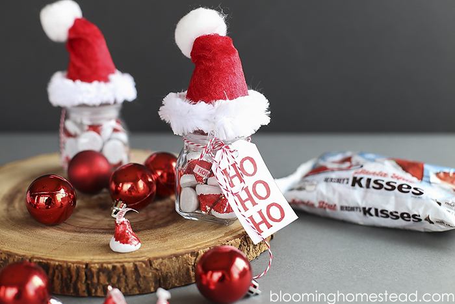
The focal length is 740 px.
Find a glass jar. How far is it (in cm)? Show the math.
Pixel: (199, 183)
Edges: (187, 134), (209, 221)
Span in the image = √((209 − 187)² + (221 − 134)²) = 90 px
Physical span ≈ 7.1 cm
Depth = focal length × physical span / span in the image = 740 × 7.1 / 90 = 58.4 cm
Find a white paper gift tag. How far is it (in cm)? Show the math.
Pixel: (252, 191)
Edges: (229, 145), (274, 231)
Span in the image = √((274 − 229)² + (231 − 145)²) = 97 px
Physical span ≈ 7.5 cm
Depth = focal length × physical span / span in the image = 740 × 7.5 / 97 = 57.2 cm
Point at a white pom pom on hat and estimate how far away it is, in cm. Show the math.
Pixel: (198, 27)
Edges: (175, 41), (221, 14)
Span in the image = √((221 − 175)² + (41 − 14)²) = 53 px
Physical span ≈ 4.0 cm
Depth = focal length × physical span / span in the image = 740 × 4.0 / 53 = 55.8 cm
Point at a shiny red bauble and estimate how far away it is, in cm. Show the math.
Pixel: (51, 199)
Edges: (26, 194), (75, 205)
Span in the image = √((75 − 26)² + (205 − 194)²) = 50 px
Physical span ≈ 3.9 cm
Depth = focal length × physical span / span in the image = 740 × 3.9 / 50 = 57.7 cm
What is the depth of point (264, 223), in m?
0.565
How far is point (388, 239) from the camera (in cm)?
62.2
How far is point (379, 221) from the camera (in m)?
0.640
